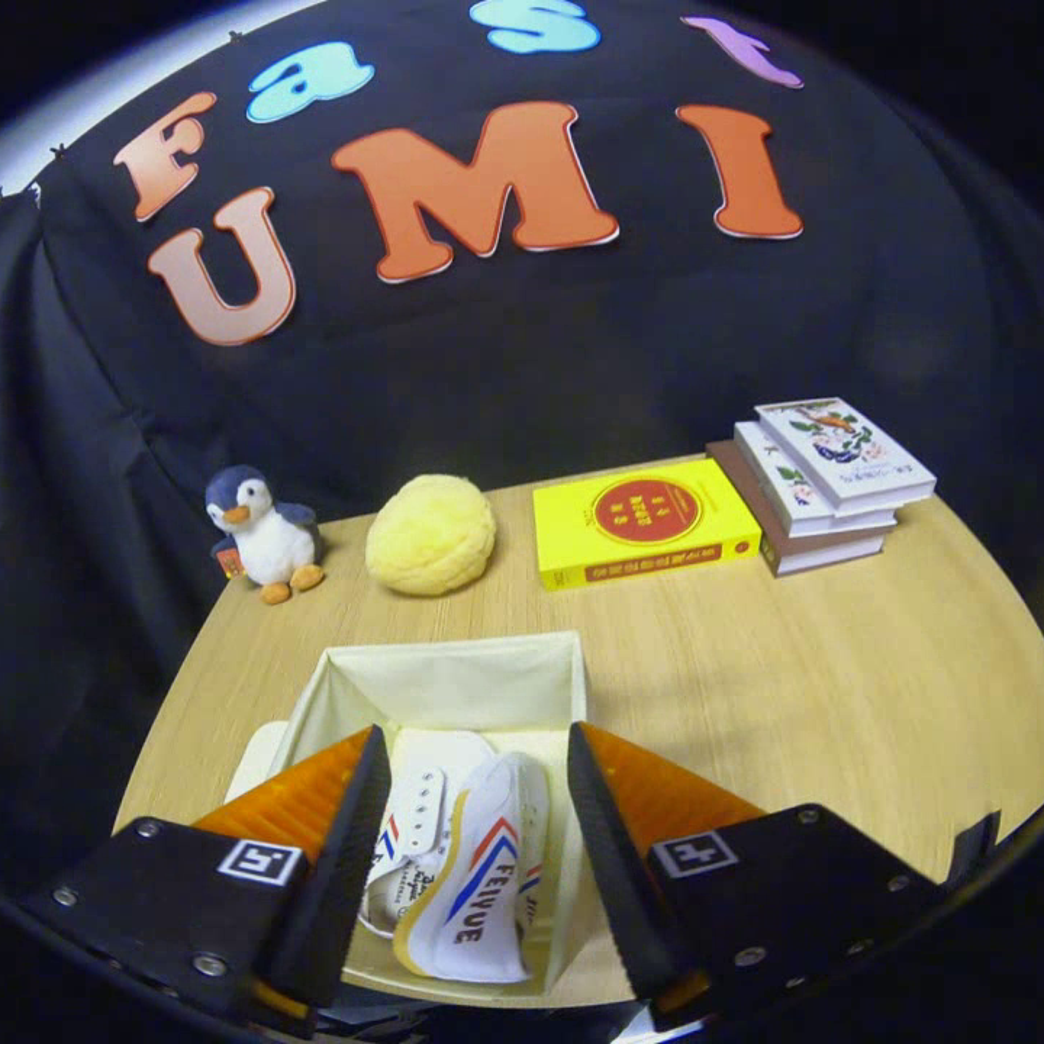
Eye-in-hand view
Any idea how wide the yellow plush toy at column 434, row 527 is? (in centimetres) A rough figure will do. 15 cm
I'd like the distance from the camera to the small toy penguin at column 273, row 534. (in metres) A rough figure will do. 0.65 m
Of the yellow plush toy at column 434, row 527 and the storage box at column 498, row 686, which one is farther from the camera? The yellow plush toy
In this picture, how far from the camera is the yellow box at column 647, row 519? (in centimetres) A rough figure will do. 54 cm
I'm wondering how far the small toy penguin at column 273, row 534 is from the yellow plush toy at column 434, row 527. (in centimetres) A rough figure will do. 26 cm
